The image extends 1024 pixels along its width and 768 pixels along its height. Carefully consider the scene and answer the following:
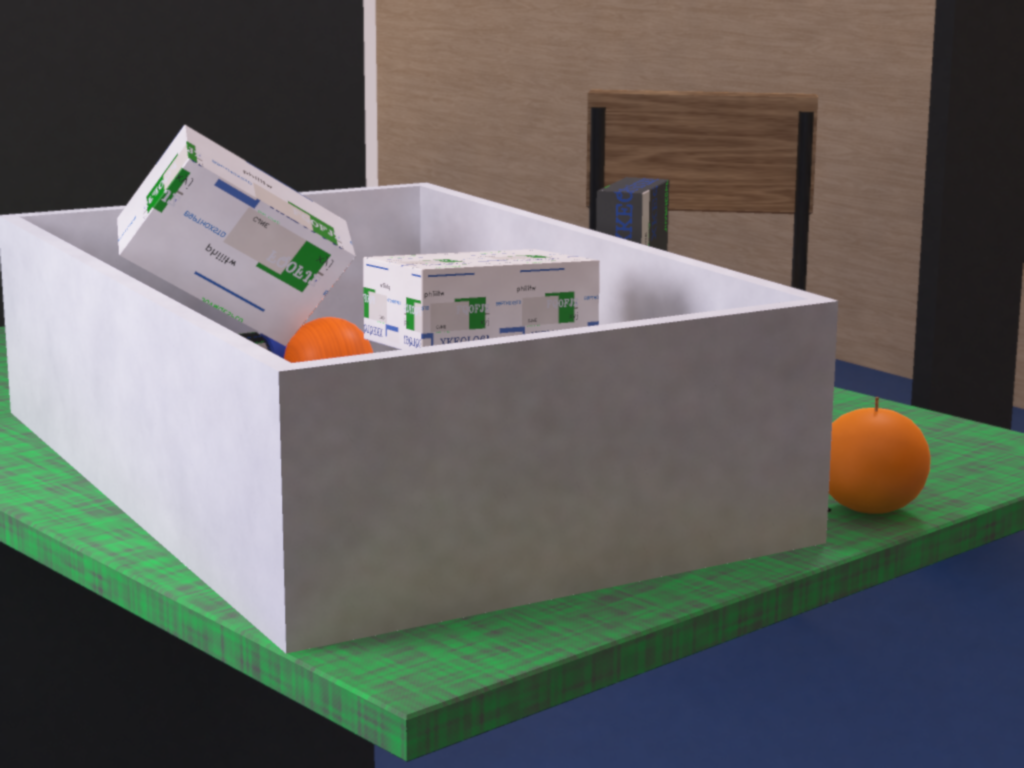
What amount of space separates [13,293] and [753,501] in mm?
662

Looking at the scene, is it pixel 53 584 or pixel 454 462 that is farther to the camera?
pixel 53 584

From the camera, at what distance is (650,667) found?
113.1 cm

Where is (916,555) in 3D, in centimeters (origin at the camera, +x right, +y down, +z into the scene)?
(28.3, 12.0, 130.0)

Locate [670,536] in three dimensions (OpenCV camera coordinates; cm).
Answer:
(10.3, 9.9, 120.9)

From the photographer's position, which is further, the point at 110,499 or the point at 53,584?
the point at 53,584

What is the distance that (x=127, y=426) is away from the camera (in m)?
1.304

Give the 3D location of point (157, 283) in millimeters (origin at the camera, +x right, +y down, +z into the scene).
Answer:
(-308, -87, 1616)

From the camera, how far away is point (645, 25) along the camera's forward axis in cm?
541.8

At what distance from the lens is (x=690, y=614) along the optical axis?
1.150 metres

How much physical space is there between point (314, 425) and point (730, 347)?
292 mm

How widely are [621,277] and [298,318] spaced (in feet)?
0.961

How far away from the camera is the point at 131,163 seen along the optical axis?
1971mm

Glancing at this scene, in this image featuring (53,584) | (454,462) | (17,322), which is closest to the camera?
(454,462)

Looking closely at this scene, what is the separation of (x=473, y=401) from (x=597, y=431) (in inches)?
3.67

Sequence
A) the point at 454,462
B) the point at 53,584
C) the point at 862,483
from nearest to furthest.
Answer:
the point at 454,462 < the point at 862,483 < the point at 53,584

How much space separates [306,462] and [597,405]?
19.7cm

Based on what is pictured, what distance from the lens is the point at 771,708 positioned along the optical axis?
283.2 cm

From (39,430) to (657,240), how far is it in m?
0.563

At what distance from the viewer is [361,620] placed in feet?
3.631

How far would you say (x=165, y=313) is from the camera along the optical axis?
1.202 m

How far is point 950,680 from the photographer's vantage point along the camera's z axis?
2938mm

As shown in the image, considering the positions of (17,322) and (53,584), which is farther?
(53,584)
